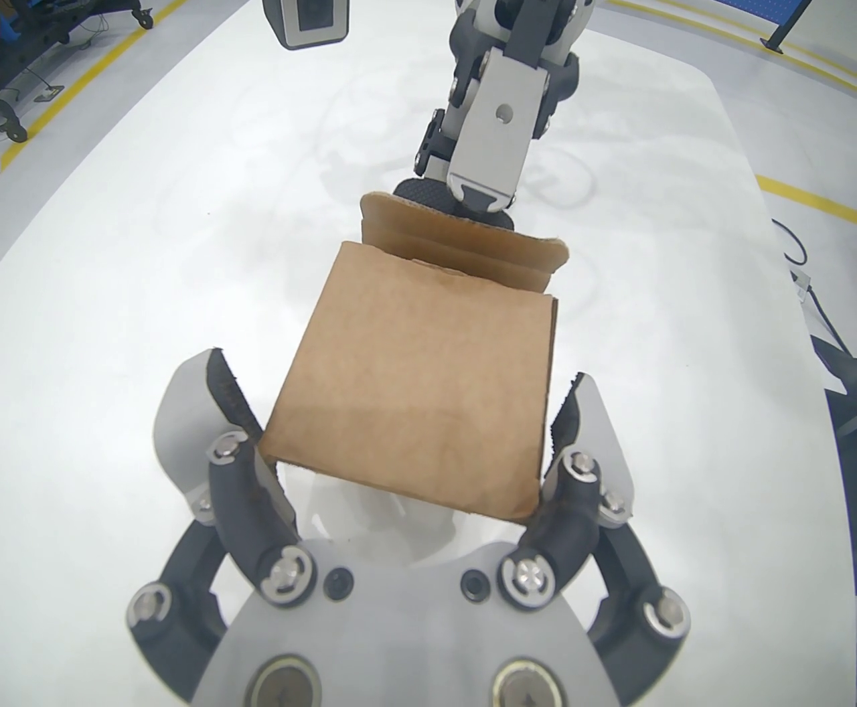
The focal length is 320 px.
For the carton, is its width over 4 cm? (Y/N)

Y

